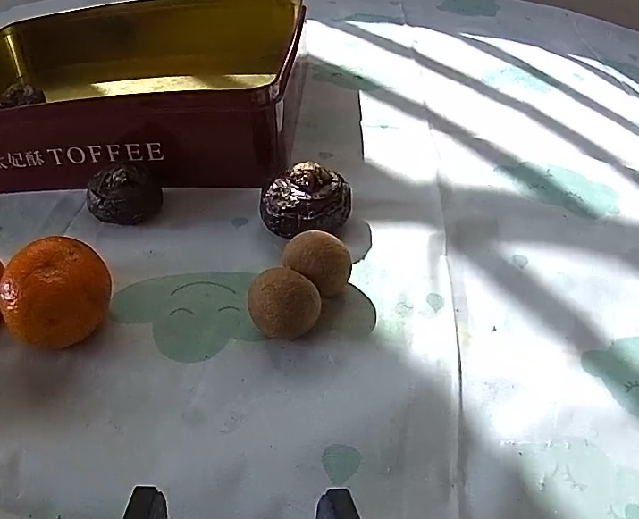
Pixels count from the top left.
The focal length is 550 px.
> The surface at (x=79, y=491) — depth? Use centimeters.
14.4 cm or so.
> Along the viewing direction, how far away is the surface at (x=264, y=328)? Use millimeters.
That's 185 mm.
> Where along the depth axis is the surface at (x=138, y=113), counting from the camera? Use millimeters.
It's about 234 mm away.
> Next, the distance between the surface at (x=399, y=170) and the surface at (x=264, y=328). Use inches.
Straight line: 5.0 in.
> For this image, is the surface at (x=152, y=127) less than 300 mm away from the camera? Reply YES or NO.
YES
